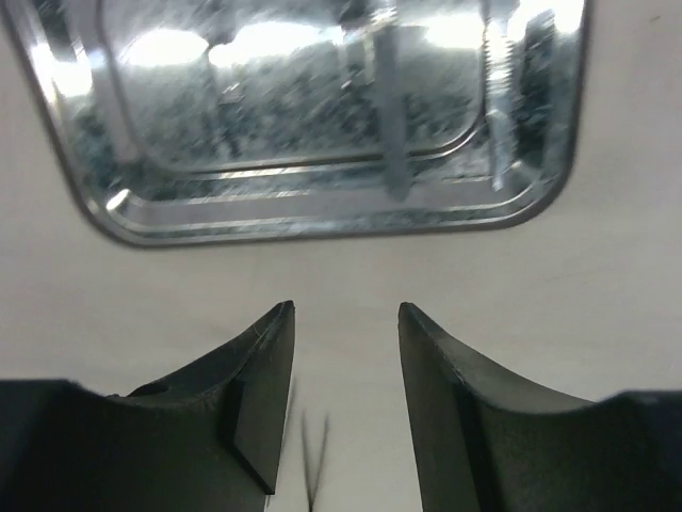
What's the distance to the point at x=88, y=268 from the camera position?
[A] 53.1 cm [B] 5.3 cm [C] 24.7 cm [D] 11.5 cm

[C] 24.7 cm

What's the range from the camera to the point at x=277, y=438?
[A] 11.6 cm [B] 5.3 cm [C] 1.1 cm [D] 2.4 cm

[A] 11.6 cm

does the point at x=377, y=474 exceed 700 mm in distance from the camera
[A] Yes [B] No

[B] No

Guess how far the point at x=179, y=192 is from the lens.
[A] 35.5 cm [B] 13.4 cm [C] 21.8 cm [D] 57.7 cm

[C] 21.8 cm

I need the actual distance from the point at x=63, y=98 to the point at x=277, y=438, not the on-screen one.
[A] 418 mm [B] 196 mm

[B] 196 mm

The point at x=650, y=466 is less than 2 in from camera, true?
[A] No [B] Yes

[B] Yes

